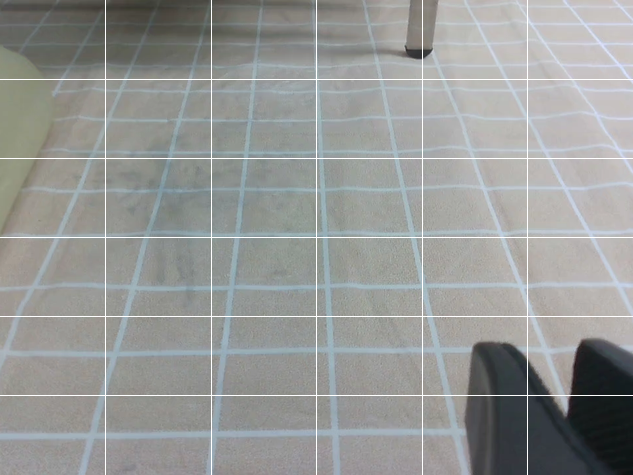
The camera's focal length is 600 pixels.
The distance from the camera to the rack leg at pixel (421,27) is 51.8 cm.
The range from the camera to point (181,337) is 30.3 cm.
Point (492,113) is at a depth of 45.9 cm.
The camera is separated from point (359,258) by 34.3 cm.
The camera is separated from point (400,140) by 43.2 cm.
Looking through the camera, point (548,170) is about 40.6 cm away.
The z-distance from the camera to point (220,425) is 26.6 cm.
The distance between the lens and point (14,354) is 29.7 cm.
